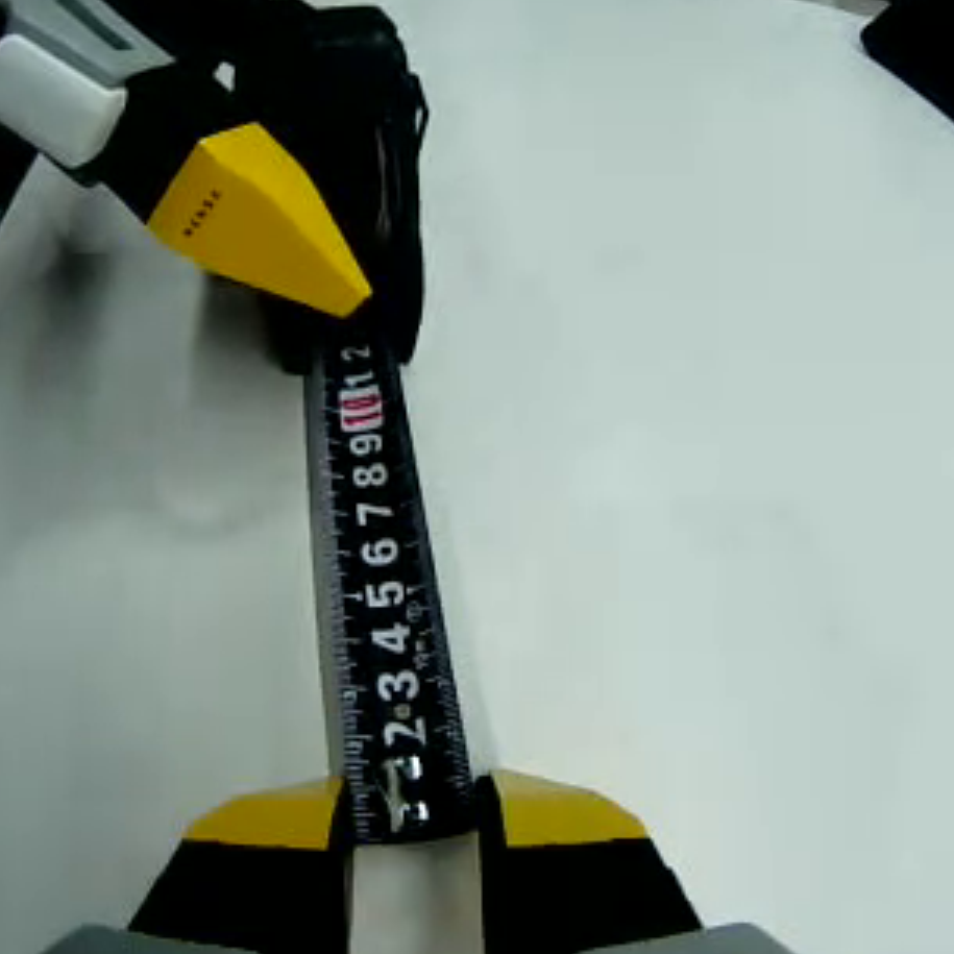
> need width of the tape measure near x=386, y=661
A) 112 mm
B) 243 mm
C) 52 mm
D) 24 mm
D) 24 mm
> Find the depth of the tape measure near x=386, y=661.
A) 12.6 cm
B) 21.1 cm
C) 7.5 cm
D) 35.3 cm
A) 12.6 cm
